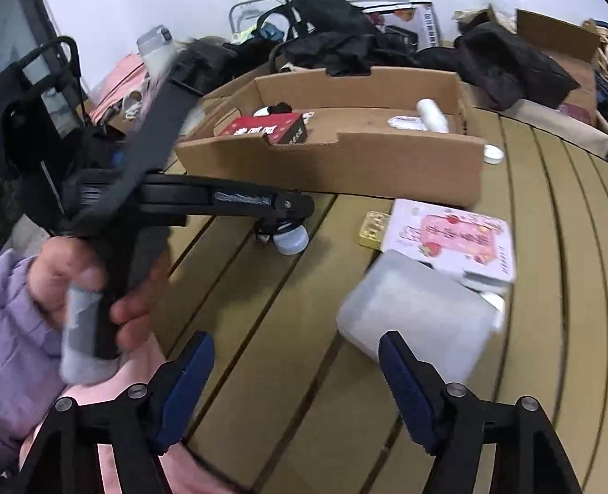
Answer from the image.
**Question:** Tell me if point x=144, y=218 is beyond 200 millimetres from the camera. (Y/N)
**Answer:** N

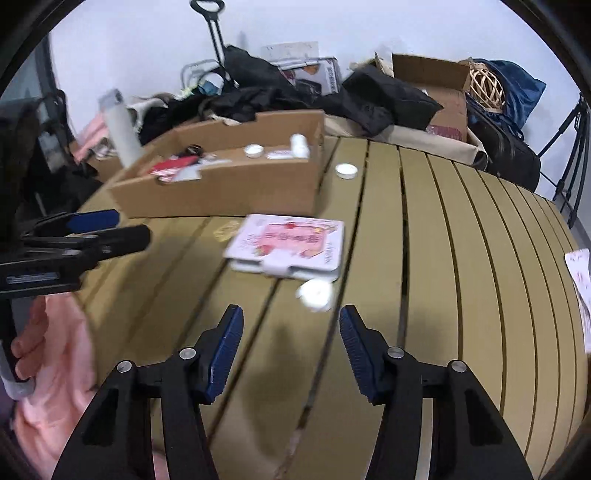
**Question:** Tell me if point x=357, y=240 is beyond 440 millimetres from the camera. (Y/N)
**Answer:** N

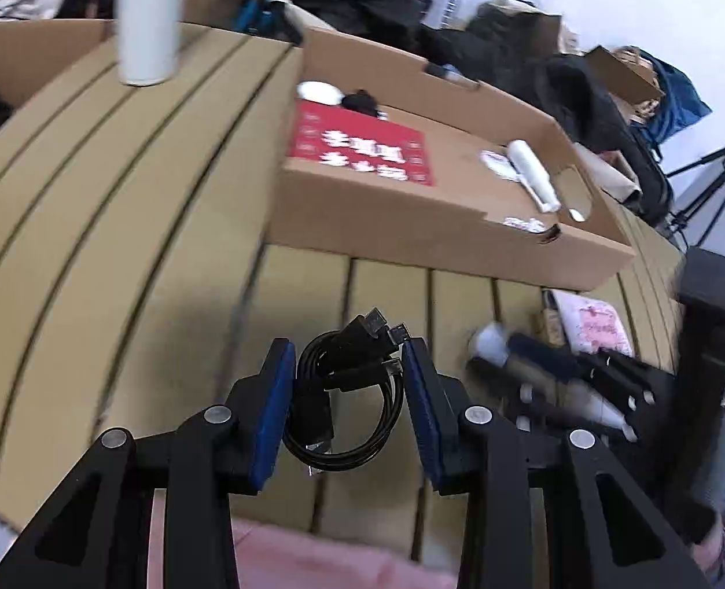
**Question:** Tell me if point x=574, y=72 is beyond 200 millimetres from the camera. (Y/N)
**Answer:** Y

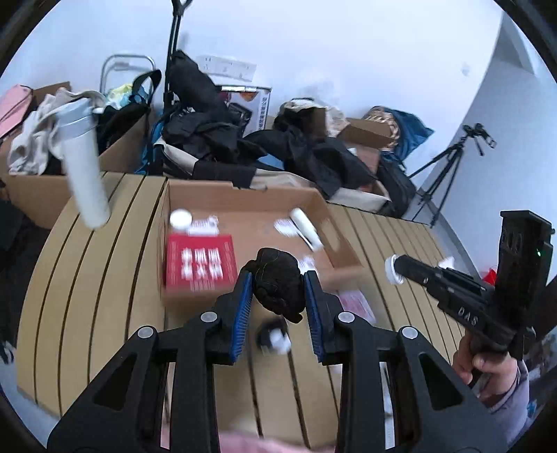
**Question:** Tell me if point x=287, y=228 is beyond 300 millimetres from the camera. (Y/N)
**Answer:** Y

